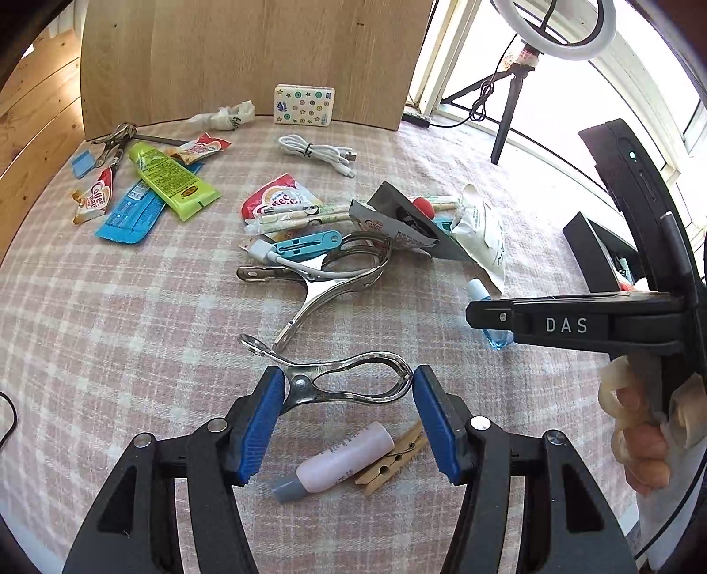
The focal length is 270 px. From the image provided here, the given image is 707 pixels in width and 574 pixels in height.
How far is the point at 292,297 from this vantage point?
0.180 metres

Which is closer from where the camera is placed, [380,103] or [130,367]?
[130,367]

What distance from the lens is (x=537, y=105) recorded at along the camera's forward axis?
1.192 ft

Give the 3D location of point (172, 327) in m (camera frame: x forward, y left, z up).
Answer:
(0.153, 0.118, -0.018)

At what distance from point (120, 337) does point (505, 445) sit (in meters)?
0.221

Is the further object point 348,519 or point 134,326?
point 134,326

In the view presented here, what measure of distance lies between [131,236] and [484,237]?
0.302 metres

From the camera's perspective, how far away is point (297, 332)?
0.555 feet

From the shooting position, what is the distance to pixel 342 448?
12.7 centimetres

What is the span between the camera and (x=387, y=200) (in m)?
0.158

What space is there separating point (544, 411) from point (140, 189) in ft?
1.412

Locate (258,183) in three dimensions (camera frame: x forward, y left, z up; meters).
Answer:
(0.227, 0.084, 0.109)

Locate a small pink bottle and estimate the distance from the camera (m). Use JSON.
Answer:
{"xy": [340, 459], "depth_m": 0.123}

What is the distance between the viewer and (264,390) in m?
0.094

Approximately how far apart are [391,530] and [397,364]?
0.354 feet

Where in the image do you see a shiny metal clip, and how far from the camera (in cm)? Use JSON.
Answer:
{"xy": [349, 381], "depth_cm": 16.1}

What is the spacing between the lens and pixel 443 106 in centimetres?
39.7

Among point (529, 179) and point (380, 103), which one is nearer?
point (380, 103)

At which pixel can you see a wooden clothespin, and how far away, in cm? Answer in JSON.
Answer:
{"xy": [393, 459], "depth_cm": 13.2}

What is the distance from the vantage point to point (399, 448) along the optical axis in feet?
0.447
